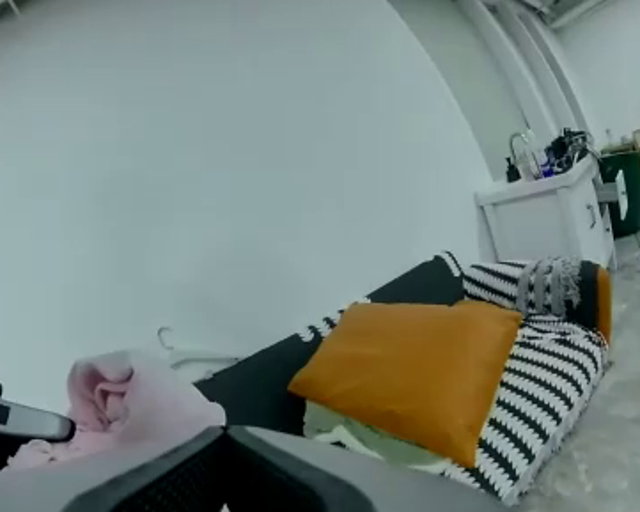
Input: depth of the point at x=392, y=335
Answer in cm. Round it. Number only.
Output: 68
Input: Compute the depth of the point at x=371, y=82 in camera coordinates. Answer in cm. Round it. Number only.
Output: 129
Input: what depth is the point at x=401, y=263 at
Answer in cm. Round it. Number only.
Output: 121
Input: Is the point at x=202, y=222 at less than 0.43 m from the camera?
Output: no
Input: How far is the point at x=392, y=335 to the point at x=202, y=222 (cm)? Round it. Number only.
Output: 69
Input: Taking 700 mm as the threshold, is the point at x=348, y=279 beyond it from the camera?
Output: yes
